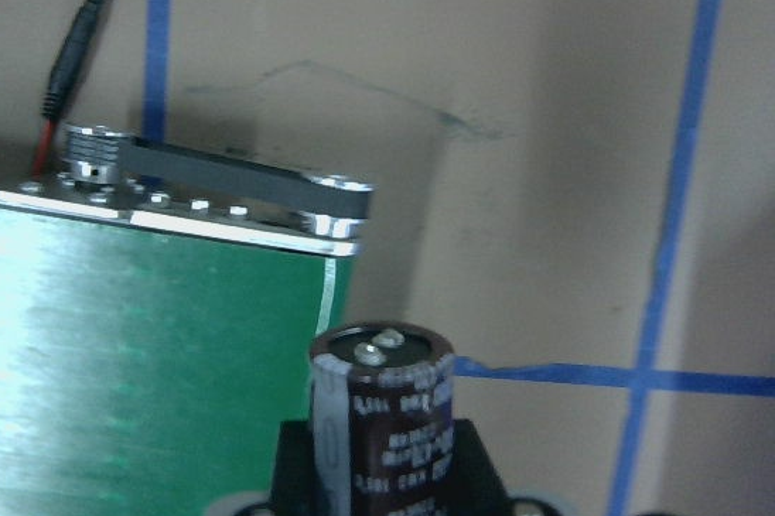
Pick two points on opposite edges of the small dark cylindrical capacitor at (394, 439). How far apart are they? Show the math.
Real size ≈ 2.9 cm
Opposite edges: (314, 439), (451, 439)
Size in the image = 451 - 314 = 137 px
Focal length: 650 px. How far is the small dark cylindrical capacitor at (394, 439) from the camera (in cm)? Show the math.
Depth = focal length * real size / size in the image = 650 * 2.9 / 137 = 13.8 cm
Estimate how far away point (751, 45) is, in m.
0.274
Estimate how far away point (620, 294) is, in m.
0.295
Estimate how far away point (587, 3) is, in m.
0.272
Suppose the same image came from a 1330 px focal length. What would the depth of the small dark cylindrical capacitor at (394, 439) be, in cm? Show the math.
Depth = focal length * real size / size in the image = 1330 * 2.9 / 137 = 28.2 cm
